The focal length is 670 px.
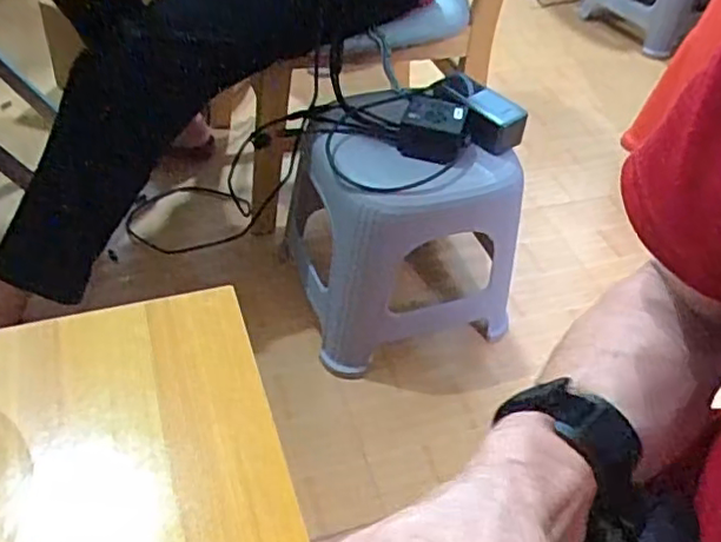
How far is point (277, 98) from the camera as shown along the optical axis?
1171 millimetres

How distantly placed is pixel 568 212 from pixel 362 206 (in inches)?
24.73

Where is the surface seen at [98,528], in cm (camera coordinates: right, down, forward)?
(-11.8, 11.6, 30.1)

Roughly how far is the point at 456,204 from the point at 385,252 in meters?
0.114

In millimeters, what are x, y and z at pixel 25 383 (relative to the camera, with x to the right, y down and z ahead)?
(-177, 59, 354)

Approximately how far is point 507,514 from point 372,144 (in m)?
0.711

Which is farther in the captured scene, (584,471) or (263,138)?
(263,138)

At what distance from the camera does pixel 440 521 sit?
0.202 metres

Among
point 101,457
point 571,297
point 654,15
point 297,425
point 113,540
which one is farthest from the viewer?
point 654,15

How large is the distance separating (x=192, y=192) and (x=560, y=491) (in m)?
1.080

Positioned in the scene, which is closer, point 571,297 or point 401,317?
point 401,317

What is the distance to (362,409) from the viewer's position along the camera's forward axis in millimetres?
956

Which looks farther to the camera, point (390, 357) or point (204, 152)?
point (204, 152)

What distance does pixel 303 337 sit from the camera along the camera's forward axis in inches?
40.09

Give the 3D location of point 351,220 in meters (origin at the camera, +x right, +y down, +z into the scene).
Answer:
(-0.012, -0.066, 0.885)

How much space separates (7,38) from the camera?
1.343 meters

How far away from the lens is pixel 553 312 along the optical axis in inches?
43.52

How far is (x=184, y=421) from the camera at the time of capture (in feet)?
1.140

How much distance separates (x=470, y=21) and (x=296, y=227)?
42.9 cm

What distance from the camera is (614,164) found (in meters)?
1.450

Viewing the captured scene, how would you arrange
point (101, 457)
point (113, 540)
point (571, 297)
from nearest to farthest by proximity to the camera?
1. point (113, 540)
2. point (101, 457)
3. point (571, 297)

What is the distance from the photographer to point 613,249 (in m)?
1.246

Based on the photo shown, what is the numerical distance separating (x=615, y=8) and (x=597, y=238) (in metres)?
0.916
